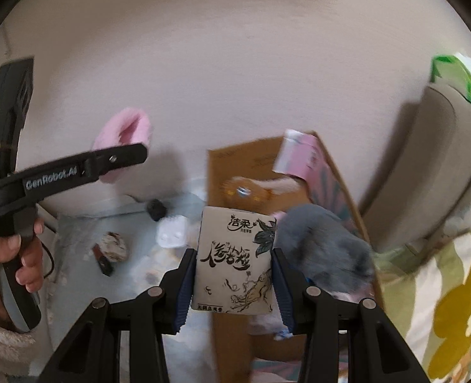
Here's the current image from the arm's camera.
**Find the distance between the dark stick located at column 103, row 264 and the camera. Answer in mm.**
295 mm or so.

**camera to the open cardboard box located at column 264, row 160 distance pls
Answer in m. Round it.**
Estimated at 0.29 m.

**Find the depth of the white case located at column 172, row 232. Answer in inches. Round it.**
I'd say 13 in.

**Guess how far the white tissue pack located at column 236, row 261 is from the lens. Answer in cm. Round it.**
Roughly 10 cm.

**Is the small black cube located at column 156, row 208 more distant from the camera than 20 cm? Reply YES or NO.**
YES

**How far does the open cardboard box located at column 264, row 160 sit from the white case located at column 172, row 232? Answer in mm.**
approx 204 mm

